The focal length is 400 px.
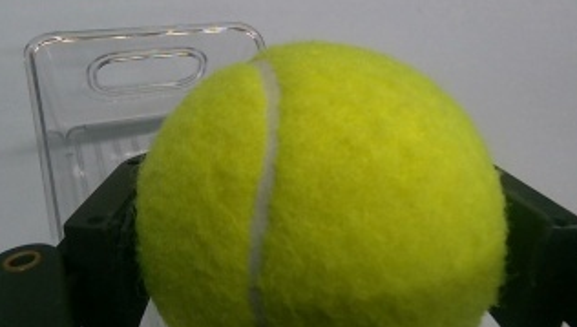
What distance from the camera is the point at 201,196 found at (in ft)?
0.194

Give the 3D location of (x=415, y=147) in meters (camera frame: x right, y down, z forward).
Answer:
(0.019, -0.002, 0.061)

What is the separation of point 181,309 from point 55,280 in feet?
0.069

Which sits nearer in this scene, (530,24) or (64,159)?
(64,159)

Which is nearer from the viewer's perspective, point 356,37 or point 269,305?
point 269,305

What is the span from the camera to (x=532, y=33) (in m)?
0.393

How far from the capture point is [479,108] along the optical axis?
0.331 metres

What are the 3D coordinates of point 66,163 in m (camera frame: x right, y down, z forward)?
(-0.123, 0.000, 0.211)

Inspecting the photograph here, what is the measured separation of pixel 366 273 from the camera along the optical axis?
5.6cm

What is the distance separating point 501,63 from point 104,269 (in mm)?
382

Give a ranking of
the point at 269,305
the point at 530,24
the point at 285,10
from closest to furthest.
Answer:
the point at 269,305 → the point at 285,10 → the point at 530,24

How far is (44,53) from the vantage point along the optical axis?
15.7 centimetres

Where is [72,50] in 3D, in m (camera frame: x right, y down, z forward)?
(-0.092, -0.048, 0.163)

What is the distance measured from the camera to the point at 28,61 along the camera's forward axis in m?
0.147

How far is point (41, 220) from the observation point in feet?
0.649

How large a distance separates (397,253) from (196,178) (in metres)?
0.031

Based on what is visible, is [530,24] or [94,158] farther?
[530,24]

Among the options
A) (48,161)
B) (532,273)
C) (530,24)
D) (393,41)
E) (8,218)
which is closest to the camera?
(532,273)

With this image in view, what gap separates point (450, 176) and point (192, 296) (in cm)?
4.4

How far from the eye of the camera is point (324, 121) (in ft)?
0.194

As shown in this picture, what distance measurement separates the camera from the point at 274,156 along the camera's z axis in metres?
0.057
